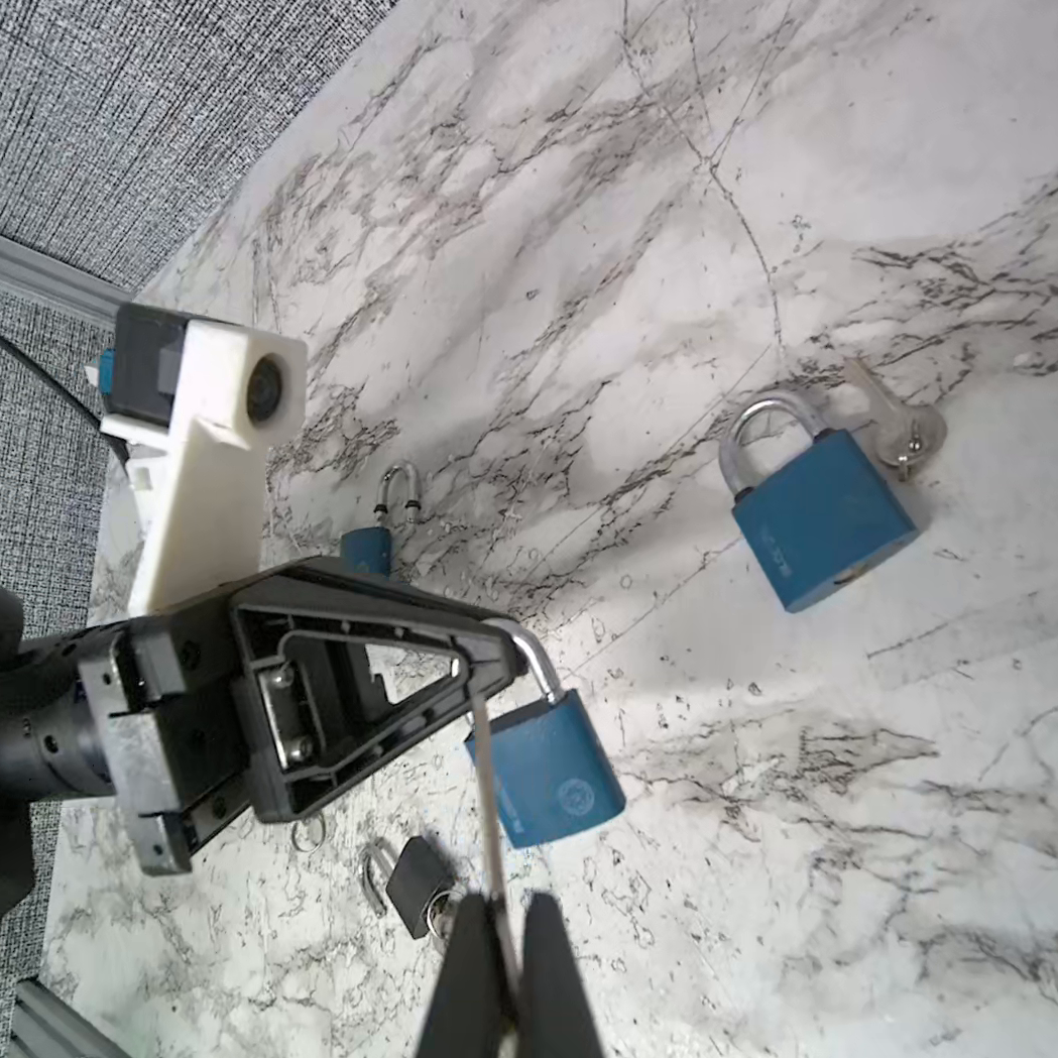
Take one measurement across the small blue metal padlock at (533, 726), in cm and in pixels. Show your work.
True size ≈ 2.8 cm
Endpoints: (491, 744), (582, 706)
Size in the image = √((582 - 491)² + (744 - 706)²) = 99 px
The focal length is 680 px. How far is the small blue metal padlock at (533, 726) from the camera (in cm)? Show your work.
Distance = focal length · true size / size in the image = 680 · 2.8 / 99 = 19.2 cm
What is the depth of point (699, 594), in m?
0.253
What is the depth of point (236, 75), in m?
0.599
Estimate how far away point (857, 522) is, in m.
0.205
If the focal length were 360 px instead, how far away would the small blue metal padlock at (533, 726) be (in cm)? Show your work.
Distance = focal length · true size / size in the image = 360 · 2.8 / 99 = 10.2 cm
